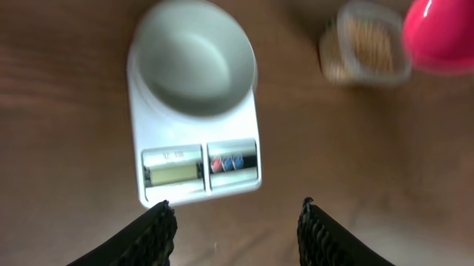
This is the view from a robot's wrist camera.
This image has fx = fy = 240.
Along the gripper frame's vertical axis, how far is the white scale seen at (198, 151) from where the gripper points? 71 millimetres down
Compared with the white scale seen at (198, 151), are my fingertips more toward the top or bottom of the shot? bottom
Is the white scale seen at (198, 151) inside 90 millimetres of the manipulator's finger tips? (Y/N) N
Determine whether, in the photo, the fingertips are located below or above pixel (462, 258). above
